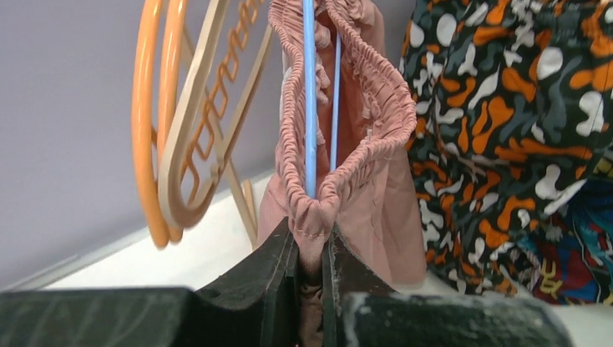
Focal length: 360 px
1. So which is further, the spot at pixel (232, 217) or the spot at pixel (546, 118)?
the spot at pixel (232, 217)
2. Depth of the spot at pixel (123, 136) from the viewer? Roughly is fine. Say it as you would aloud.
five hundred seventy-seven millimetres
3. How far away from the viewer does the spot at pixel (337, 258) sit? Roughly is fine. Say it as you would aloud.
ninety-six millimetres
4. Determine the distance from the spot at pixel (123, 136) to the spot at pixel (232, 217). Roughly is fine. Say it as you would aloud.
two hundred thirty-six millimetres
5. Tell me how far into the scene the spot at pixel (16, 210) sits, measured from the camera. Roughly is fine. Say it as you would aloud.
five hundred sixty-nine millimetres
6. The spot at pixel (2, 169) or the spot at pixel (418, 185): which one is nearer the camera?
the spot at pixel (2, 169)
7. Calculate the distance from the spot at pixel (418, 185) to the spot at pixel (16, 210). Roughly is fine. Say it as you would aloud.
six hundred fifty-three millimetres
